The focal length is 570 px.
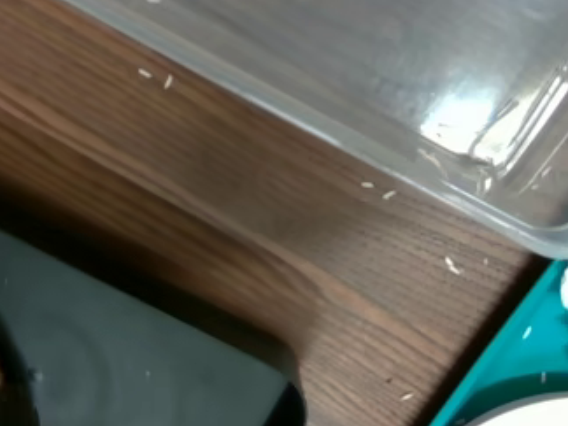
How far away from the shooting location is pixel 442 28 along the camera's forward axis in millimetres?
259

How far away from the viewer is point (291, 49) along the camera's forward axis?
0.881 ft

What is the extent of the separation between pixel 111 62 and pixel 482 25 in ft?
0.58

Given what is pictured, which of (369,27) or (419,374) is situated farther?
(419,374)

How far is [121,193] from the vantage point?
0.967 feet

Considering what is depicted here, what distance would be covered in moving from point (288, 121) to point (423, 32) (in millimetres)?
75

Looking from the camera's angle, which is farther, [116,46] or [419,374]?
[419,374]

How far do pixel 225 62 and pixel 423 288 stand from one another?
150mm

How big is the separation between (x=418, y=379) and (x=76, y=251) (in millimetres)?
193

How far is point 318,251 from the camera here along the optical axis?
0.29 m

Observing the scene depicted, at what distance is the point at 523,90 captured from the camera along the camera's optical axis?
26.1 centimetres

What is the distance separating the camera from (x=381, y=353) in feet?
0.99

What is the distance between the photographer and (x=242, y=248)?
0.968ft

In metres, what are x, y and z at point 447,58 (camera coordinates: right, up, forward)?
(0.076, 0.072, 0.262)

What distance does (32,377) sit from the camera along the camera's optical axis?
322 millimetres

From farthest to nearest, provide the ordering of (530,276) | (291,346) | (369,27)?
1. (291,346)
2. (530,276)
3. (369,27)

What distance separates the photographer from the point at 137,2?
0.27 m

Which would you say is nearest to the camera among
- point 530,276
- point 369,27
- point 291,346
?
point 369,27

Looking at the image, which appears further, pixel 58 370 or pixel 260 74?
pixel 58 370

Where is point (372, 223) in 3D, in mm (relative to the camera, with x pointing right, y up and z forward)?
(45, -5, 286)

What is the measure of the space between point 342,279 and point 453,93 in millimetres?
107

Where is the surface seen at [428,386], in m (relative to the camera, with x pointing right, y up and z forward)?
(0.078, -0.093, 0.302)

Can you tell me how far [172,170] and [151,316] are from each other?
3.13 inches
